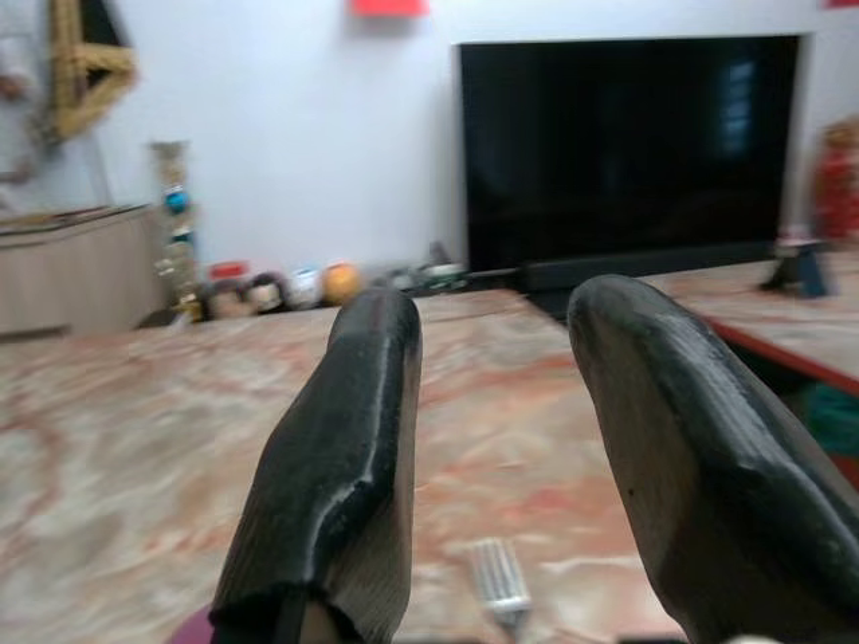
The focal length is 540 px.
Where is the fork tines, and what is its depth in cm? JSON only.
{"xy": [499, 577], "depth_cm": 33.7}
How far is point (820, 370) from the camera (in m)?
0.607
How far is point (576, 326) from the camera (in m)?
0.102
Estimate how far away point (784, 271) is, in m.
0.862
